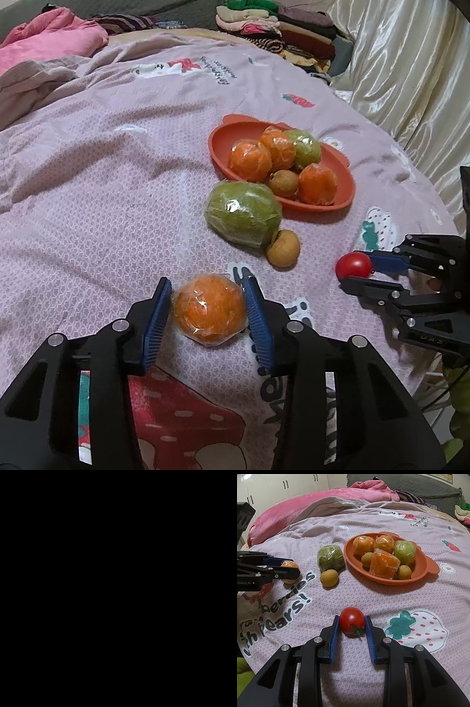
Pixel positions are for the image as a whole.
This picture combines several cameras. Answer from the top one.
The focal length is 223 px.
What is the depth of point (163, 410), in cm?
8.4
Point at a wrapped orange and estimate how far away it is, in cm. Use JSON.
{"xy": [209, 310], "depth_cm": 10.5}
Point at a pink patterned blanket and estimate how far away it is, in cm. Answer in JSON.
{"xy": [80, 202], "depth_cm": 15.6}
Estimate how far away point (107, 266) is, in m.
0.126
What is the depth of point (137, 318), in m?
0.084
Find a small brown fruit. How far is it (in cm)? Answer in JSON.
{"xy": [283, 248], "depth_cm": 14.7}
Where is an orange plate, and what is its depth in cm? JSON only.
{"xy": [219, 152], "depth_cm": 20.3}
